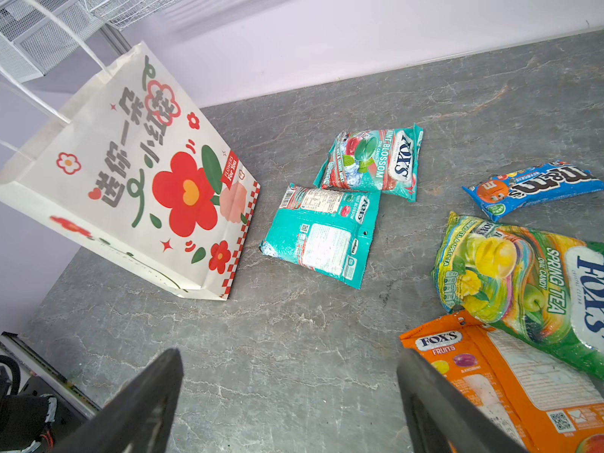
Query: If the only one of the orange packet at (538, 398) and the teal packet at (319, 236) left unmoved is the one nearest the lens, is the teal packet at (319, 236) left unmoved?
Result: no
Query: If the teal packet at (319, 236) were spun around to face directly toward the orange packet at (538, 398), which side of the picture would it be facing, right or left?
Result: right
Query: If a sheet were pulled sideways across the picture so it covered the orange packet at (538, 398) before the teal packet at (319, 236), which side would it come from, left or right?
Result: right
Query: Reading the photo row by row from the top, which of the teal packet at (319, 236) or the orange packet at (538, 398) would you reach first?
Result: the teal packet
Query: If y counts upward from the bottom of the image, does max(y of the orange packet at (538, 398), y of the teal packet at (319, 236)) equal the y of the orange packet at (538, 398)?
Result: no
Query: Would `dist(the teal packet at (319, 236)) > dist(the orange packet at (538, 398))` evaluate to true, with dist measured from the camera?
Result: yes
